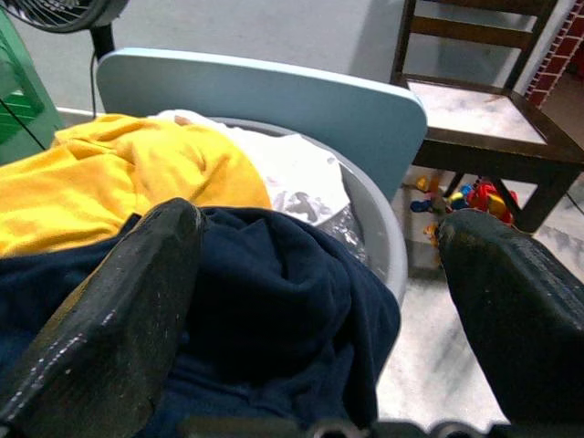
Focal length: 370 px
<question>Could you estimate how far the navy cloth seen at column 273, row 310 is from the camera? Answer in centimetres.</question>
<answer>18 cm</answer>
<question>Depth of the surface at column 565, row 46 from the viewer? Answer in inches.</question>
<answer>41 in</answer>
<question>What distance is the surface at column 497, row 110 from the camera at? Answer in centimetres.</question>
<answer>92 cm</answer>
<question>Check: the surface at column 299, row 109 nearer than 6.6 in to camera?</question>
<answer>Nope</answer>
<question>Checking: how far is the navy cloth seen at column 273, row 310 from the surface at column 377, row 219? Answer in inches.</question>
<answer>7 in</answer>
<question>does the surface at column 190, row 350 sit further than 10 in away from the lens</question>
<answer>Nope</answer>
